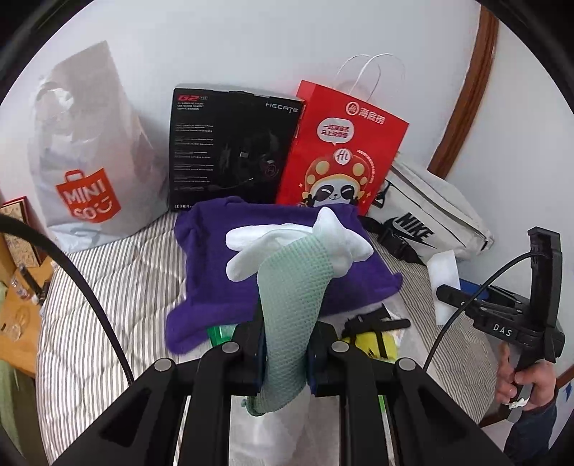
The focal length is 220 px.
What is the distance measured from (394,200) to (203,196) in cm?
41.2

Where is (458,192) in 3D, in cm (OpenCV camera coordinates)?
(41.4, -13.3, 38.8)

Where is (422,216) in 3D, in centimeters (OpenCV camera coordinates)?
(32.0, -7.4, 43.4)

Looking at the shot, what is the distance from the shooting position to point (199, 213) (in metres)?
0.359

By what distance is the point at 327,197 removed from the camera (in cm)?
44.1

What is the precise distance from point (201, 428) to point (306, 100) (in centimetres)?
39.6

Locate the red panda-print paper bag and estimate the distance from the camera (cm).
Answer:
[341,151], 38.0 cm

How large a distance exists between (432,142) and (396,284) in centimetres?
54.6

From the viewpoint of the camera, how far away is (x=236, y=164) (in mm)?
357

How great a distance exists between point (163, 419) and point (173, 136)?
357 mm

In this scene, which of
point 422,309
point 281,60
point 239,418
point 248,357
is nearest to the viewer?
point 248,357

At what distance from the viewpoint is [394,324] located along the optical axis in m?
0.324

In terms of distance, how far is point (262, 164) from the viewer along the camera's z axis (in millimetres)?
370

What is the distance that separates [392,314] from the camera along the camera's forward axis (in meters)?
0.343

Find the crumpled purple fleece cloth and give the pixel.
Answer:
(222, 280)

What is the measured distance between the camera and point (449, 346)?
12.48 inches

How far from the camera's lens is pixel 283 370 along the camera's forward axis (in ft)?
0.264

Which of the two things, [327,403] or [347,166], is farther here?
[347,166]

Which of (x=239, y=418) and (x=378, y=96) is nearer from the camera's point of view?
(x=239, y=418)
